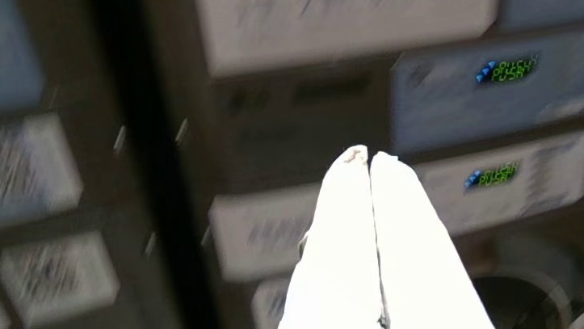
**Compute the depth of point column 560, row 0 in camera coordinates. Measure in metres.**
~0.546 metres

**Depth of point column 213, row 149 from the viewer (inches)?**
~22.6 inches

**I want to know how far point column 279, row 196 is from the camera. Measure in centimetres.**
~60.5 centimetres

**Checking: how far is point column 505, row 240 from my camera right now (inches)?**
~28.4 inches

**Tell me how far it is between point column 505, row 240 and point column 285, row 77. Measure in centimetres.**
~40.7 centimetres

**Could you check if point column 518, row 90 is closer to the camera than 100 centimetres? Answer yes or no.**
yes

